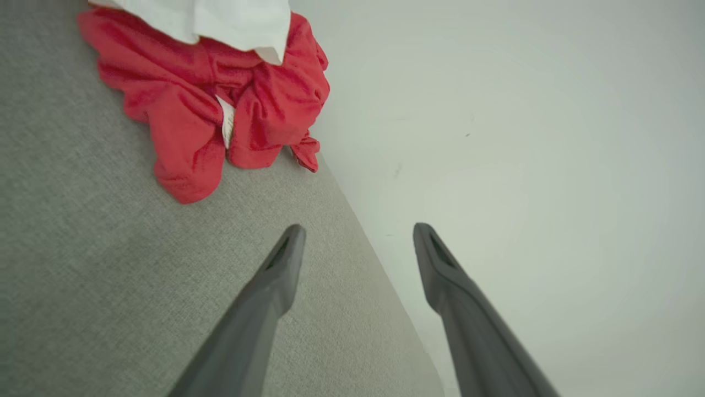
* **distance from the surface at (178, 235) to the surface at (419, 127):** 49.8 centimetres
* **farther from lens, the surface at (101, 250) or the surface at (178, 235):** The surface at (178, 235)
* **depth at the surface at (264, 225):** 21.5 centimetres
* **camera-to-surface at (222, 239) distance:** 17.5 centimetres
